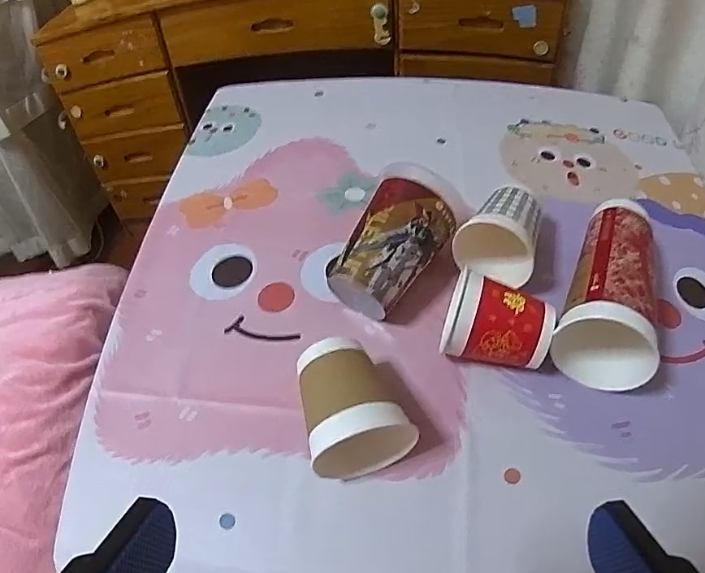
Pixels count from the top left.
Let me check the distance from the spot at pixel (x=496, y=20) to the worktop at (x=438, y=553). Answer in centimeters. Return JSON.
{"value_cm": 122.4}

How far away from the viewer does the spot at pixel (x=95, y=17) sit? Answer in centimeters. Return JSON.
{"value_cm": 113.2}

what depth is the worktop at (x=438, y=553) at
Answer in centimeters. Return JSON.
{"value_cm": 34.1}

I'd like the distance from the camera to the spot at pixel (x=213, y=311). Answer in centimeters. Return JSON.
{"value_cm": 50.5}

Check which of the spot at pixel (x=496, y=20) and the spot at pixel (x=326, y=168) is farther from the camera. Return JSON.
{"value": "spot at pixel (x=496, y=20)"}

The spot at pixel (x=518, y=51) vs the spot at pixel (x=8, y=371), which is nearer the lens? Return JSON.
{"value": "spot at pixel (x=8, y=371)"}

I'd like the distance from the camera to the spot at pixel (x=102, y=137). Answer in centimeters. Return JSON.
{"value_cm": 137.1}

